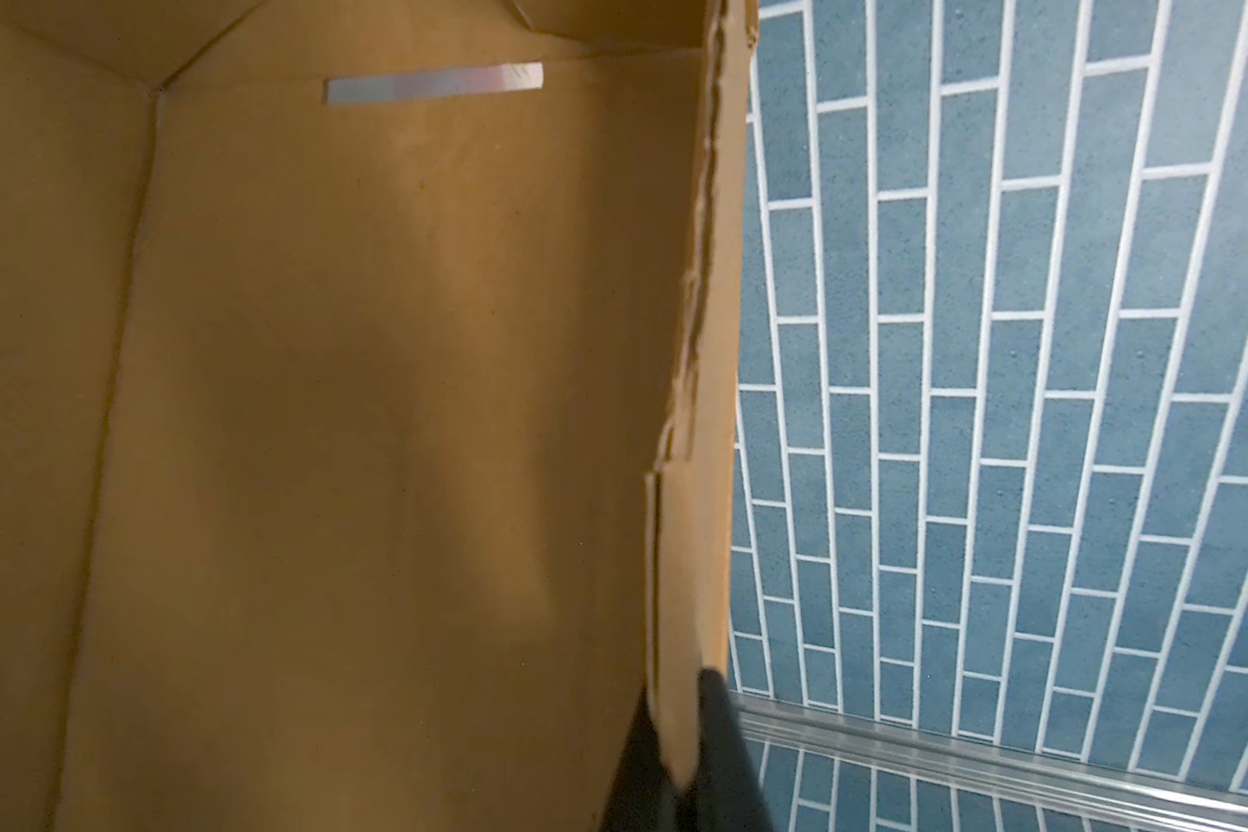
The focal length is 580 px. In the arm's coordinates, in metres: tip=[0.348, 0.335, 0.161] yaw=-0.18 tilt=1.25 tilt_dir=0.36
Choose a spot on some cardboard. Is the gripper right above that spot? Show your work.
Cardboard: at (284, 412)
Spot straight below the gripper: (85, 584)
Gap right in the image ≈ 0.012 m
Gap up in the image ≈ 0.042 m
Image right, in the arm's axes = (cos(yaw), sin(yaw)) = (cos(-0.18), sin(-0.18)) = (0.984, -0.179)
Image up, in the arm's axes = (-sin(yaw), cos(yaw)) = (0.179, 0.984)
Move = gap right · image right + gap up · image up = 0.012 · (0.984, -0.179) + 0.042 · (0.179, 0.984) = (0.019, 0.039) m
Goal = tip + move = (0.348, 0.335) + (0.019, 0.039) = (0.367, 0.374) m
Distance to move = √(0.019² + 0.039²) = 0.043 m
Lined up (within 0.02 m)? 0.043 ≥ 0.02, so no
